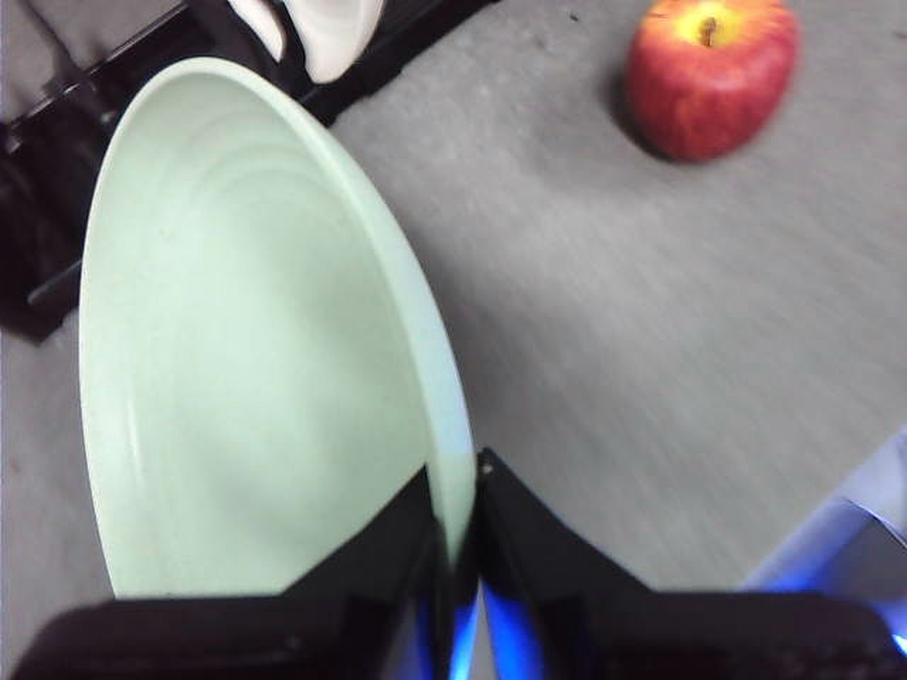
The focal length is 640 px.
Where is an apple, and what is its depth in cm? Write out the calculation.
Position in the image: (710, 64)
Edges: (625, 80), (790, 80)
Apparent size = 790 - 625 = 165 px
Actual size: about 7.0 cm
Depth = focal length * actual size / apparent size = 640 * 7.0 / 165 = 27.2 cm
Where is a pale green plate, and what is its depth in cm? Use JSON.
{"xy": [272, 381], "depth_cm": 19.0}
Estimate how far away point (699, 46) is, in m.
0.28
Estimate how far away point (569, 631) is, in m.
0.06
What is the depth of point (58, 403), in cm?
33.4
